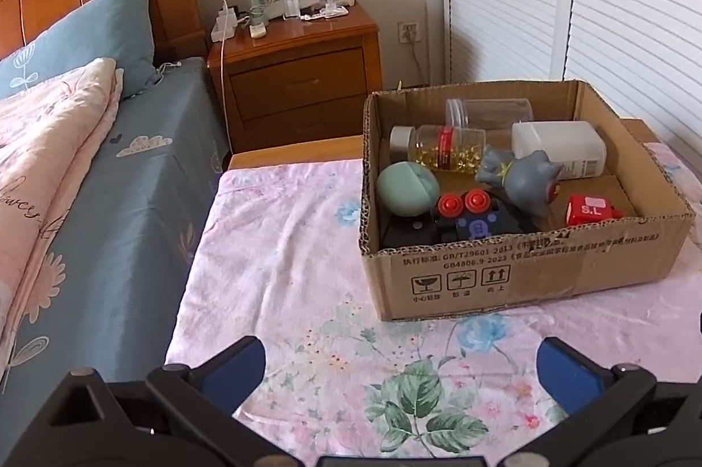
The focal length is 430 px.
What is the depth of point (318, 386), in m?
0.28
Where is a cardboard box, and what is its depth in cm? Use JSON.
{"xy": [506, 270], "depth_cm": 28.4}
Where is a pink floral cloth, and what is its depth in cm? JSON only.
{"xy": [353, 383], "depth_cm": 28.3}
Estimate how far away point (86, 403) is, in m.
0.07
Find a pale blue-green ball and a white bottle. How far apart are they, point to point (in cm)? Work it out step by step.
Pale blue-green ball: at (407, 188), depth ≈ 34.9 cm
White bottle: at (572, 144), depth ≈ 37.3 cm
Difference in the image plane ≈ 16.4 cm
Depth difference = 37.3 - 34.9 = 2.4 cm
Distance = sqrt(difference in the image plane^2 + depth difference^2) = sqrt(16.4^2 + 2.4^2) = 16.6 cm
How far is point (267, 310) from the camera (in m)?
0.33
